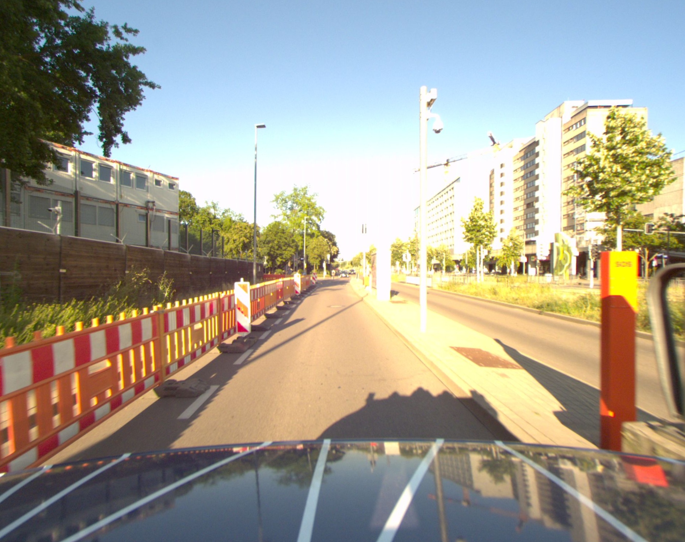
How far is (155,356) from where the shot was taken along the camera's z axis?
13.2ft

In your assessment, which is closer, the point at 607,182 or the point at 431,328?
the point at 431,328

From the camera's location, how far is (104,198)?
69.0 feet

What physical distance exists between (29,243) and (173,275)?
21.2 ft

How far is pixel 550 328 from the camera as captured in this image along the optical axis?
920cm

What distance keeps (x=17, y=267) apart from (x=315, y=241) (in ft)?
222

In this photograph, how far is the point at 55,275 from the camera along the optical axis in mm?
7382

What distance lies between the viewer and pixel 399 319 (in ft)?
32.0

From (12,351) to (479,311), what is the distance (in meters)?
12.5

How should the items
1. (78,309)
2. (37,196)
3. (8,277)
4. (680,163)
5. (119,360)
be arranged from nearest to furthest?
1. (119,360)
2. (8,277)
3. (78,309)
4. (37,196)
5. (680,163)

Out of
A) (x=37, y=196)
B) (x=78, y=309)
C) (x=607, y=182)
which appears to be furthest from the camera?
(x=37, y=196)

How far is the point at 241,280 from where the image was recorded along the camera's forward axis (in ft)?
74.7

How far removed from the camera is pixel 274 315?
1191 centimetres

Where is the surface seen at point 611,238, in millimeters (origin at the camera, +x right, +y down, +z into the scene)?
(38089, -4611, 49381)

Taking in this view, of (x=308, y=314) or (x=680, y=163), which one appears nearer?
(x=308, y=314)

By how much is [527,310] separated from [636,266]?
7128cm

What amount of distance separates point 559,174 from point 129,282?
9286 centimetres

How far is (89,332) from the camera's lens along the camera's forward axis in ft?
22.9

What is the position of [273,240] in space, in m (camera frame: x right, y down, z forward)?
(-14.24, -6.14, 67.47)

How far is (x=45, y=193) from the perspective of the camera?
18077 mm

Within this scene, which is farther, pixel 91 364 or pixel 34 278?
pixel 34 278

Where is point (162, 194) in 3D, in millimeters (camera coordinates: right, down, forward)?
(-13763, -5800, 24784)

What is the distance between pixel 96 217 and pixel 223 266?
9319mm
